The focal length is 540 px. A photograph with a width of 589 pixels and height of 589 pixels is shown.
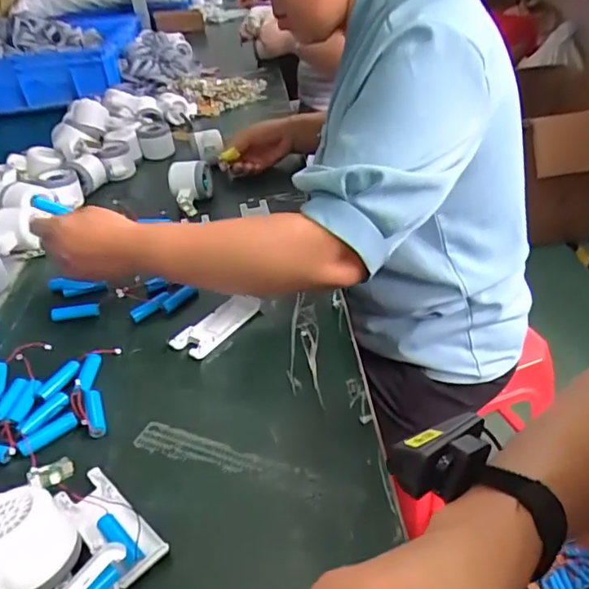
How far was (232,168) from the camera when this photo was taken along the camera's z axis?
88.4 centimetres

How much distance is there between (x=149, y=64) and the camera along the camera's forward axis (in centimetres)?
147.2

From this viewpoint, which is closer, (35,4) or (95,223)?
(95,223)

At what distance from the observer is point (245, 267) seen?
0.538m

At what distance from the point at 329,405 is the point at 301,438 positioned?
4.5cm

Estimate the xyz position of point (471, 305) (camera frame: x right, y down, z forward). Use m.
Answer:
(0.232, 0.015, 0.699)

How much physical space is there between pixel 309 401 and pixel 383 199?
0.200m

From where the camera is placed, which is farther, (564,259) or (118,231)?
(564,259)

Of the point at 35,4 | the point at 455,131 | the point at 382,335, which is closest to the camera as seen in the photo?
the point at 455,131

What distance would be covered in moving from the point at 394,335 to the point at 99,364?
378 millimetres

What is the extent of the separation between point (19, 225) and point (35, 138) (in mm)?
825

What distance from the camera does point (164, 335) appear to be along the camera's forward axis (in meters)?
0.629

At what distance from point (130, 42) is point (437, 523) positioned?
5.308 feet

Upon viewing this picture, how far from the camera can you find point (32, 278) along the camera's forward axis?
0.717 m

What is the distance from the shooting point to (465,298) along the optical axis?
67.9cm

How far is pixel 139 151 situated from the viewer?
1025 millimetres

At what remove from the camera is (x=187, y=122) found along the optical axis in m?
1.191

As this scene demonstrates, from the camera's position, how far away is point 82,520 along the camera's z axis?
41.9 centimetres

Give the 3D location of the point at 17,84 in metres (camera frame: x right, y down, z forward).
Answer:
(-0.684, -0.520, 1.403)

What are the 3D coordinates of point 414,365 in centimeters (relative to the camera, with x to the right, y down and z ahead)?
(16.5, 9.9, 73.8)

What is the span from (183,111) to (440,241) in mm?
745

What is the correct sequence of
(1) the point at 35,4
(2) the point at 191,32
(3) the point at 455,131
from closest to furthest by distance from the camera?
(3) the point at 455,131 → (2) the point at 191,32 → (1) the point at 35,4

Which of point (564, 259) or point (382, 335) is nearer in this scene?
point (382, 335)
